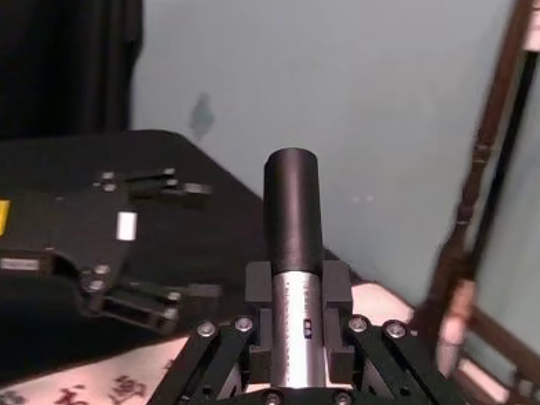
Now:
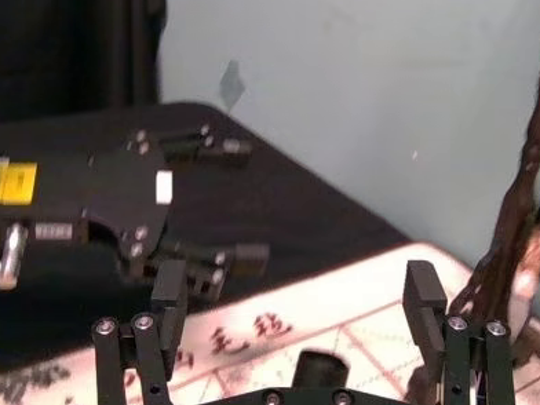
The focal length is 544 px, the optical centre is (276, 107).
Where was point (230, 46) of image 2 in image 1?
[202, 79]
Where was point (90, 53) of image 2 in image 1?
[65, 74]
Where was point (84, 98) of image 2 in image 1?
[57, 118]
